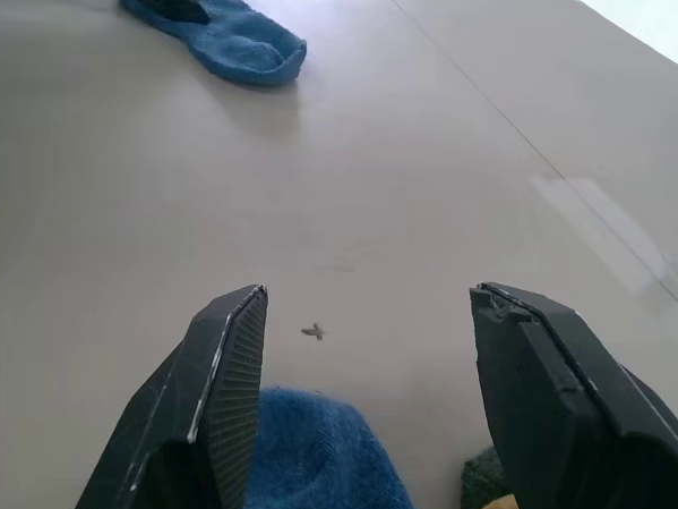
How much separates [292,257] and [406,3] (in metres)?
0.434

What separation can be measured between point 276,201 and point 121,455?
175 mm

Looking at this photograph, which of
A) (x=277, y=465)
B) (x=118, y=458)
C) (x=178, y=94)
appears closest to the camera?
(x=118, y=458)

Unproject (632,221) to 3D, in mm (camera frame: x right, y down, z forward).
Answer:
(196, -22, 300)

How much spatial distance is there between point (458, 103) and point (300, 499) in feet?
1.060

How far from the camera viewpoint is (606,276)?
0.253 metres

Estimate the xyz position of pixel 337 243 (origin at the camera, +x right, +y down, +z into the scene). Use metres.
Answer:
(-0.001, -0.005, 0.215)

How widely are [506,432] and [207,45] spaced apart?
30.8 centimetres

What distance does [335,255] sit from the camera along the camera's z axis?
209 millimetres

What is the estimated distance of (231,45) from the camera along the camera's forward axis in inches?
11.96

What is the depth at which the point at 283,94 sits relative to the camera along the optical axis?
30.1cm

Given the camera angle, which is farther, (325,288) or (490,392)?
(325,288)

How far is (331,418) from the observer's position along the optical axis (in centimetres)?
13.8

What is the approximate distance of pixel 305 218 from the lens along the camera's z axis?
0.728 ft

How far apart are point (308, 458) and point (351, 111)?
0.237m

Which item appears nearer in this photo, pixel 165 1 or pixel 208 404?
pixel 208 404

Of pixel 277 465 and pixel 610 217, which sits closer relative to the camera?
pixel 277 465

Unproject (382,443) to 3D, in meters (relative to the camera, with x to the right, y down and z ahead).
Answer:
(0.014, 0.061, 0.144)

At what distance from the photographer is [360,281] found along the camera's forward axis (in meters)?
0.200

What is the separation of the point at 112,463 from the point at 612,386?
0.229 ft

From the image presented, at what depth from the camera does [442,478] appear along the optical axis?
0.142 meters

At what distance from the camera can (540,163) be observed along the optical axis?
32.5 cm

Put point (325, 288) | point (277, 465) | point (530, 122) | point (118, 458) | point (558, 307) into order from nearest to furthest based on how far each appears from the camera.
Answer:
point (118, 458), point (558, 307), point (277, 465), point (325, 288), point (530, 122)
